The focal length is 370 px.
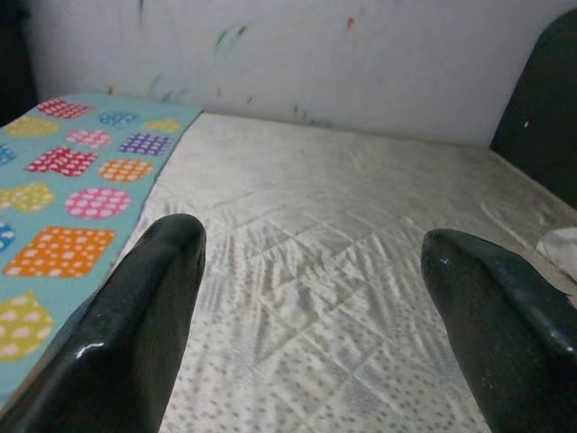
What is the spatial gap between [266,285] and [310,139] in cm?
80.3

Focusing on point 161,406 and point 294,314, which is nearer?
point 161,406

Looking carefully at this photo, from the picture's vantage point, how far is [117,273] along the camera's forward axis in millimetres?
71

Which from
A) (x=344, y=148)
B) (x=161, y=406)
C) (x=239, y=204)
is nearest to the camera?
(x=161, y=406)

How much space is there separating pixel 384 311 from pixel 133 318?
62.2cm

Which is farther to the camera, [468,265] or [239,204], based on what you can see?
[239,204]

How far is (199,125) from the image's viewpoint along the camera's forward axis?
1.276 m

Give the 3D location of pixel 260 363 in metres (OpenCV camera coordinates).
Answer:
(-0.046, 0.209, 0.514)

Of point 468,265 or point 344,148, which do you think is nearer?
point 468,265

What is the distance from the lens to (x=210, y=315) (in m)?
0.574

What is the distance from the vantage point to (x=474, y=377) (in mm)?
78

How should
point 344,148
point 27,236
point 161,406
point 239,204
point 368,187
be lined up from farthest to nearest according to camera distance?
point 344,148 > point 368,187 > point 239,204 > point 27,236 > point 161,406

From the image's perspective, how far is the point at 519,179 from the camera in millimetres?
1306

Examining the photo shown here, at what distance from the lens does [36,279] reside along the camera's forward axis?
0.585 metres

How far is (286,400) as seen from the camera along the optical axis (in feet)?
1.549

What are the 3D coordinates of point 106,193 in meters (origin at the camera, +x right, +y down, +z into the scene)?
(-0.421, -0.048, 0.827)

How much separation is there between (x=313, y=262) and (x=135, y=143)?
0.672 m

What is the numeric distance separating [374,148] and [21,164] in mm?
1077

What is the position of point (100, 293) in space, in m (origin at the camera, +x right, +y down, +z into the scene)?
(-0.035, 0.014, 0.065)

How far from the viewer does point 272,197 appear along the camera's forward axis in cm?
92.1

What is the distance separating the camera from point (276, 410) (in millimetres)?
458

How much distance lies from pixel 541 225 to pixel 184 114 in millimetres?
1199

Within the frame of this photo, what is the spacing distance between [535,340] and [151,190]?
89.3cm
